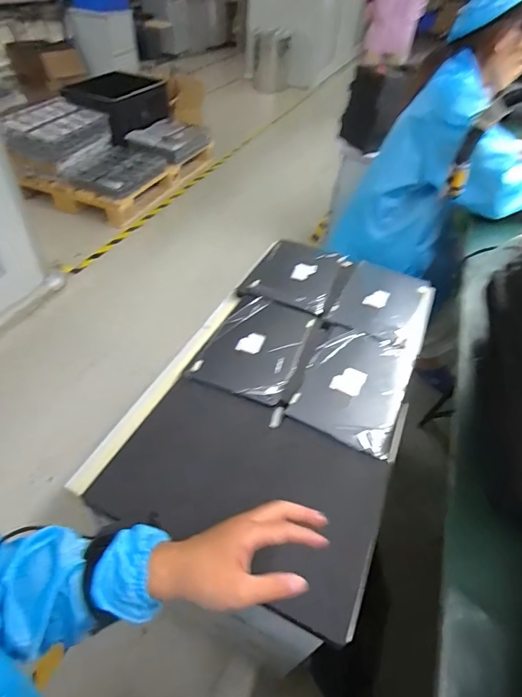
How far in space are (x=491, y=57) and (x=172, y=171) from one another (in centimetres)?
176.8

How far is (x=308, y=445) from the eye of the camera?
2.088 ft

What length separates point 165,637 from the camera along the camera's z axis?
0.969 metres

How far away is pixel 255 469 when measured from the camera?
618 millimetres

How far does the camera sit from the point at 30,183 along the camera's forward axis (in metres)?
1.989

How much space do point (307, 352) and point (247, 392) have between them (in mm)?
152

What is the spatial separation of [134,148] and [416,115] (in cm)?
162.2

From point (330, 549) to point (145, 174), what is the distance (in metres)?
2.072

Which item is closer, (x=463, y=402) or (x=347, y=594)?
(x=347, y=594)

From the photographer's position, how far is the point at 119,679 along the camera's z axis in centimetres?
91.6

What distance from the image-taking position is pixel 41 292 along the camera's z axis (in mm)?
1625

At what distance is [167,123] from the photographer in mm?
2455

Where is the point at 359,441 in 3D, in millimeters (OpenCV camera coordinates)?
(160, 149, 635)

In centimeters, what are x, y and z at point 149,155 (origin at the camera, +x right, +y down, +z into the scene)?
(-60.4, -104.7, 213.3)

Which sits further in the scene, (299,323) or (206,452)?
(299,323)

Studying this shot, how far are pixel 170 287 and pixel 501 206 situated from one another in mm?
1406

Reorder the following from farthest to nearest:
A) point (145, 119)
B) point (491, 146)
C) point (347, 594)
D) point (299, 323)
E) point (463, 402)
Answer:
point (145, 119)
point (491, 146)
point (299, 323)
point (463, 402)
point (347, 594)

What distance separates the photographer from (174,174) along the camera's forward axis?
2.322 m

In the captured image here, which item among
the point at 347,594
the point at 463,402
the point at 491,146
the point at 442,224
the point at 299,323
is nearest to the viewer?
the point at 347,594

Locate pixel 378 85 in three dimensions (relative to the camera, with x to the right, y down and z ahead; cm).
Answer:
(45.1, -101.2, 151.6)

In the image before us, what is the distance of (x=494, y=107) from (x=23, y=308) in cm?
165.9

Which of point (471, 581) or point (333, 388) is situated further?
point (333, 388)

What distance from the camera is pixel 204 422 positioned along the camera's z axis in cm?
65.2
